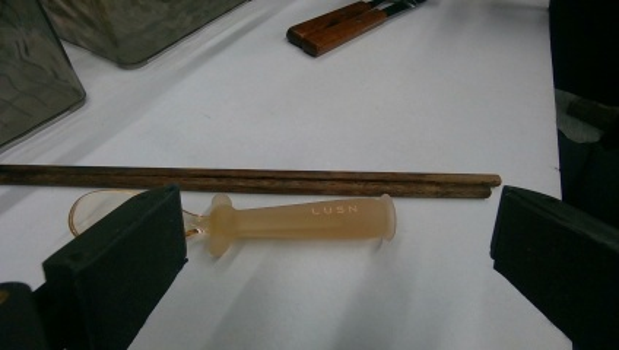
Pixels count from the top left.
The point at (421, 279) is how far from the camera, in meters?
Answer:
roughly 0.139 meters
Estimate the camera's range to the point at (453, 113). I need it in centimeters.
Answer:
roughly 21.7 centimeters
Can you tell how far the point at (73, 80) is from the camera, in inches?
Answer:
roughly 6.6 inches
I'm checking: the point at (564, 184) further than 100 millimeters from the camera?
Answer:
yes
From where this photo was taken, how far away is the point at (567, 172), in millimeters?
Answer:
roughly 300 millimeters
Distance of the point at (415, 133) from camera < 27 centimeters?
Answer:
yes
